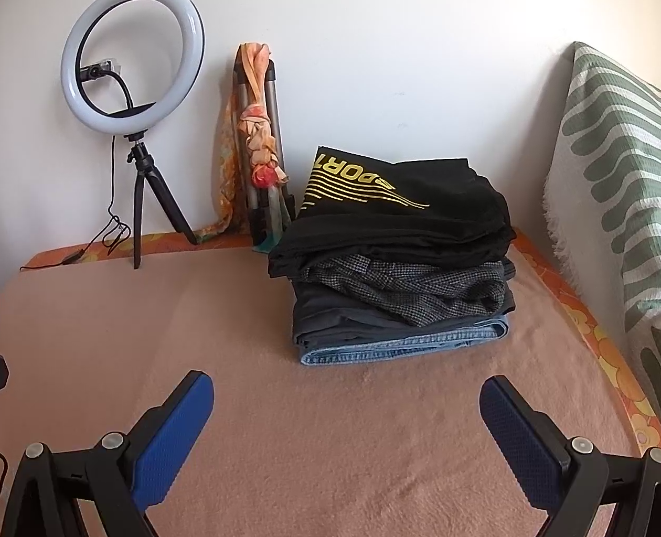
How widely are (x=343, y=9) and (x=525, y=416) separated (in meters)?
0.536

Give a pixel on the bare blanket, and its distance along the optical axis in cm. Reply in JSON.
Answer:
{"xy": [342, 440], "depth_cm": 24.9}

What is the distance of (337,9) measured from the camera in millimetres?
380

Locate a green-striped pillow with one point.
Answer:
[656,231]

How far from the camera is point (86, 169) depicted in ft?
1.662

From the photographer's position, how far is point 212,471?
22.2 cm

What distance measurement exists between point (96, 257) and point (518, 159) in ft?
2.747

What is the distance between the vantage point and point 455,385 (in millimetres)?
293

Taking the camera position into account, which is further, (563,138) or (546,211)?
(546,211)

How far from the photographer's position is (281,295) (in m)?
0.417

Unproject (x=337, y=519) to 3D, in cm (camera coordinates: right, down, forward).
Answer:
(0.3, 18.6, 18.9)

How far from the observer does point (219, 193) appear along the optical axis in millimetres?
557

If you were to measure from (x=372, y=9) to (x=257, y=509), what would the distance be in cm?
61.9

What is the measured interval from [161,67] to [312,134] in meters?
0.296

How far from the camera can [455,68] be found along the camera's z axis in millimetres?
428

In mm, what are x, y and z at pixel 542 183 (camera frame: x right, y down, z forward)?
(419, -175, 536)

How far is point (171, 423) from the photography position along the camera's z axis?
2.96 inches

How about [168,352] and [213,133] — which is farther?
[213,133]

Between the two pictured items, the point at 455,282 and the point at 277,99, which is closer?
the point at 455,282
